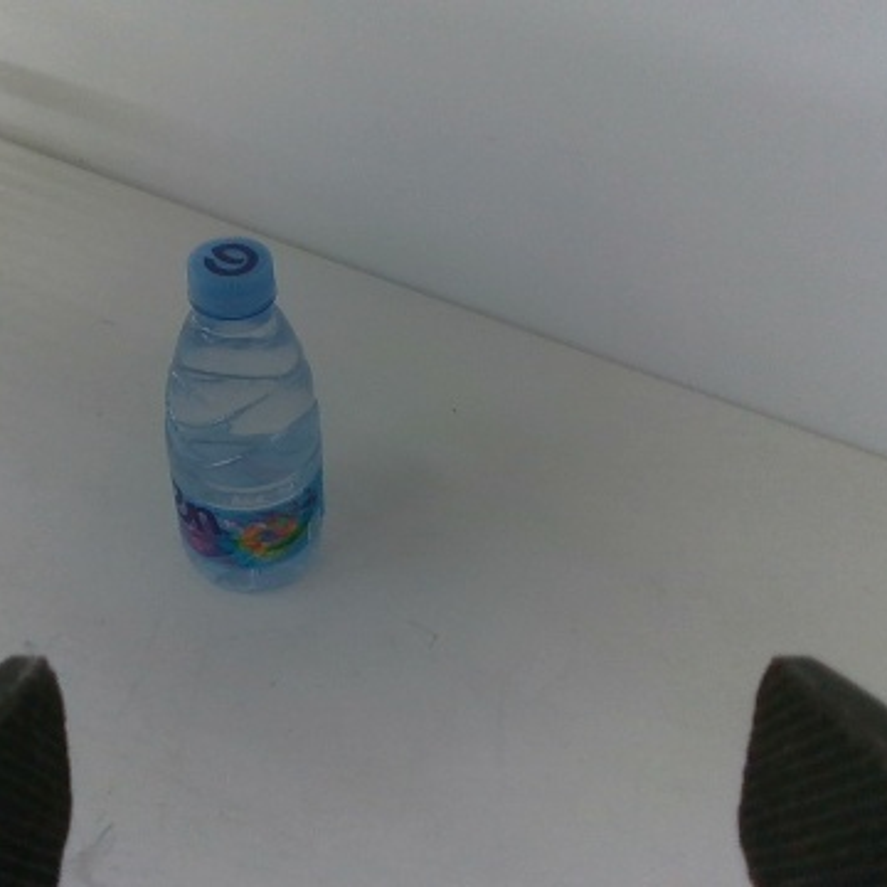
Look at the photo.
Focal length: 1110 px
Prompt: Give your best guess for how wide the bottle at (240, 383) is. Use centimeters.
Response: 6.2 cm

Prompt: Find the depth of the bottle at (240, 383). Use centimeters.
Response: 42.3 cm

